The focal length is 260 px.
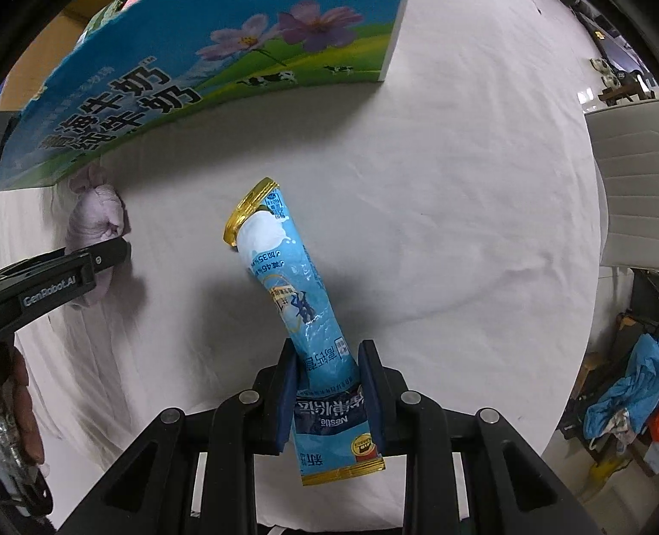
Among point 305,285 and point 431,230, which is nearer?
point 305,285

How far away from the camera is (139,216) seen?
0.145 m

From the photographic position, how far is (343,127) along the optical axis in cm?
13.2

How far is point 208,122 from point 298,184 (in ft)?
0.244

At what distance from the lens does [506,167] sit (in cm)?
12.9

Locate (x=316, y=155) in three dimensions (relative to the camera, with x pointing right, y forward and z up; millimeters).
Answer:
(-7, 135, 61)

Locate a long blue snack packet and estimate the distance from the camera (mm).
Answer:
(288, 288), 110 mm

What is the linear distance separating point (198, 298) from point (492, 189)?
7.58 inches

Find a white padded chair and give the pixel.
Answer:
(630, 181)

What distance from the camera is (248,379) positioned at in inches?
6.15

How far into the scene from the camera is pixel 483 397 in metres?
0.152

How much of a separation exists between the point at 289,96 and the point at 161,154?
0.092 m

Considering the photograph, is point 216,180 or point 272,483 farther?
point 272,483

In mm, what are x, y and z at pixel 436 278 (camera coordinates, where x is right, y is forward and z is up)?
(60, 141, -6)

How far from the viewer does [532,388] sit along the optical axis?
0.150 m

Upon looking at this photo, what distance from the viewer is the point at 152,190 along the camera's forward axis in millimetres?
142

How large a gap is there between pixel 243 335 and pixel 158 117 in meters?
0.154

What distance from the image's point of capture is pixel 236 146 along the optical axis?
136 mm

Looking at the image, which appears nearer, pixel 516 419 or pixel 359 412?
pixel 359 412
